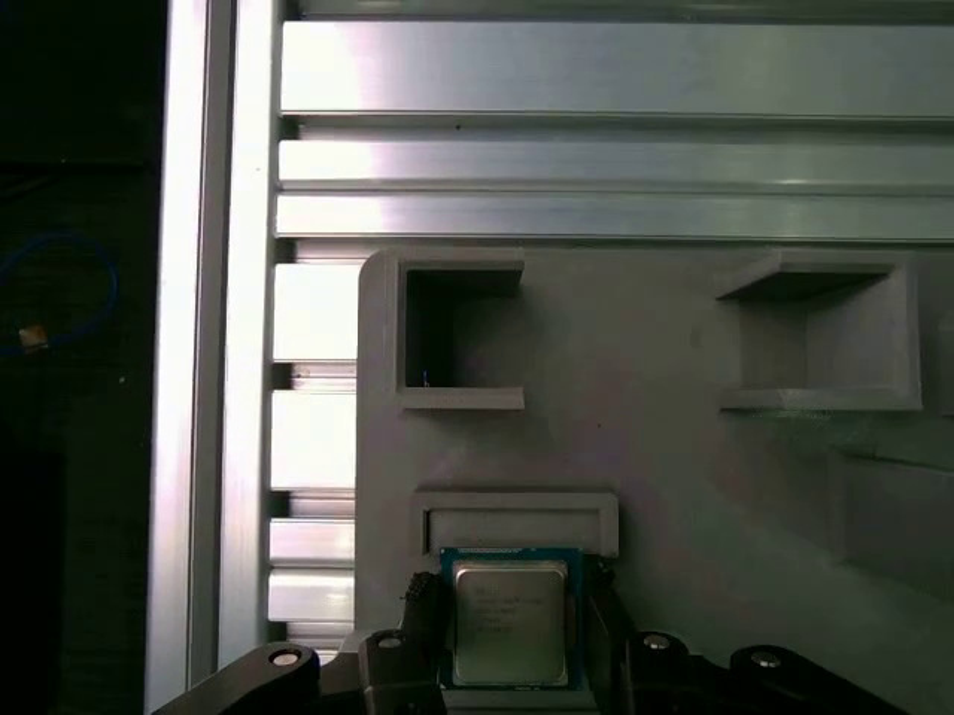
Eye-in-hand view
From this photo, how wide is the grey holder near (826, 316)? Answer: 4.6cm
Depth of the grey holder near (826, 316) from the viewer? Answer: 16.5cm
